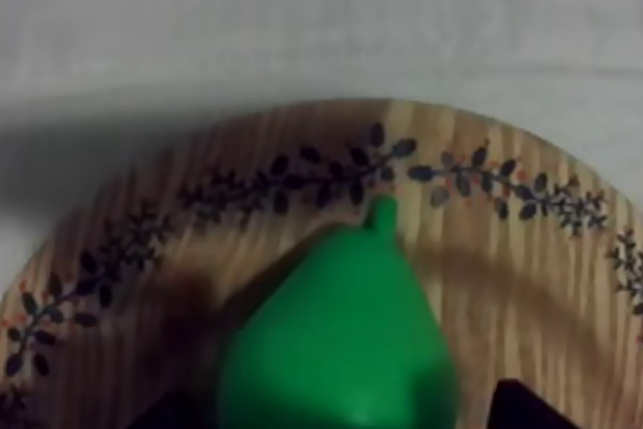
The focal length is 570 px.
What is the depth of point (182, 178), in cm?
19.1
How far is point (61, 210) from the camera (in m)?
0.192
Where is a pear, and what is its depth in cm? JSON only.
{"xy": [338, 390], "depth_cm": 15.7}
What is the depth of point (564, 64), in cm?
22.7
